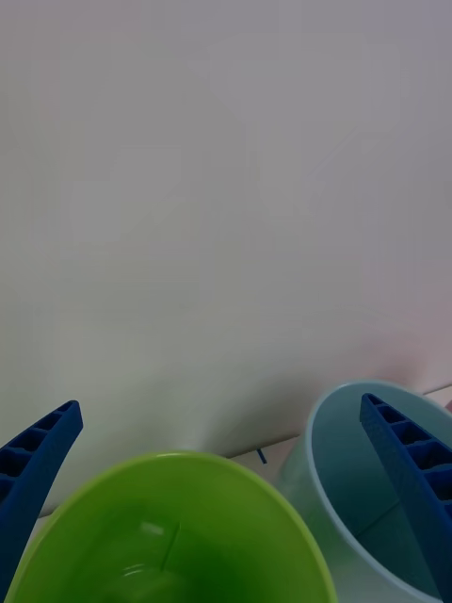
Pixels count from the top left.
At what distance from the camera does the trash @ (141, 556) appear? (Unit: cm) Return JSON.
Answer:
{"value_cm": 33.4}
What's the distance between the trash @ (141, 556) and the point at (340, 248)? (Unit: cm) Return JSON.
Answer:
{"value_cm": 33.1}
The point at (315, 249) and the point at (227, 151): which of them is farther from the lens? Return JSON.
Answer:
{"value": "point at (315, 249)"}
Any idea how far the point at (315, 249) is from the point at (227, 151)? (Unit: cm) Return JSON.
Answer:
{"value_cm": 12.3}
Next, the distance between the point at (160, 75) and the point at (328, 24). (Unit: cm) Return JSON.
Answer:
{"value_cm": 10.3}
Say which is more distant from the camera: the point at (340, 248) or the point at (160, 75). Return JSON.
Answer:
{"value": "point at (340, 248)"}
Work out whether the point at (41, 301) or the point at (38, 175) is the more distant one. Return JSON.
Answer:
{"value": "point at (41, 301)"}
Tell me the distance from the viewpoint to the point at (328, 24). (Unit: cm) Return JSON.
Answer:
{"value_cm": 21.0}
